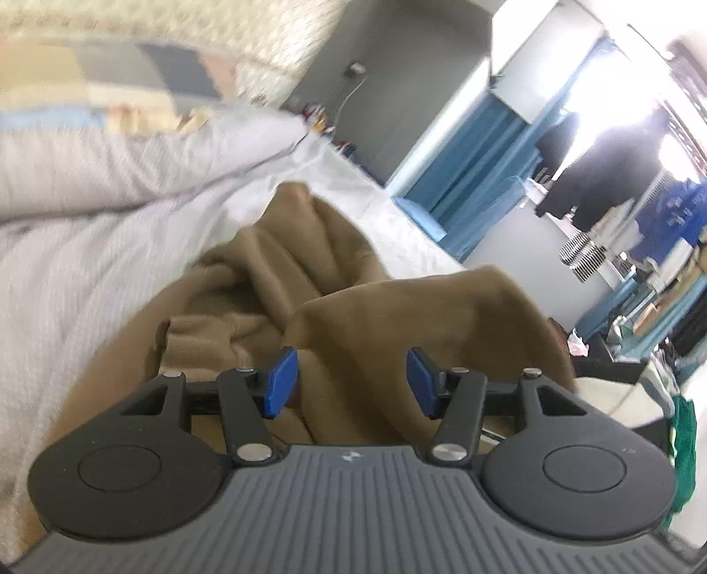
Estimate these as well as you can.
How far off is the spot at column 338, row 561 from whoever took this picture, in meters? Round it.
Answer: 0.04 m.
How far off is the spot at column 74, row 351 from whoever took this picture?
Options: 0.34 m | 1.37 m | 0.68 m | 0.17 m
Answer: 0.17 m
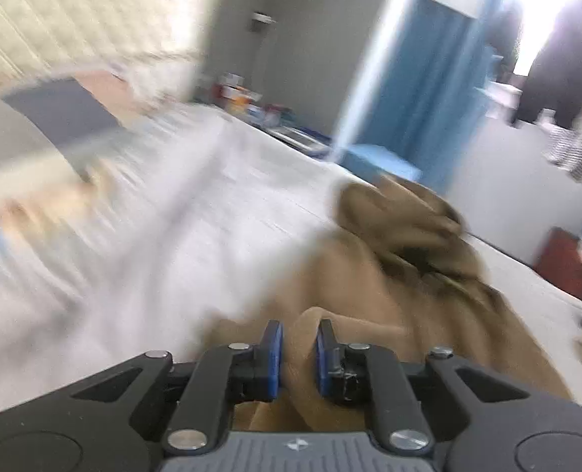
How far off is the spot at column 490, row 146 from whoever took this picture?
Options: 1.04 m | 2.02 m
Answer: 2.02 m
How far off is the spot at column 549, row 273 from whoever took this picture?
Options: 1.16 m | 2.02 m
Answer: 2.02 m
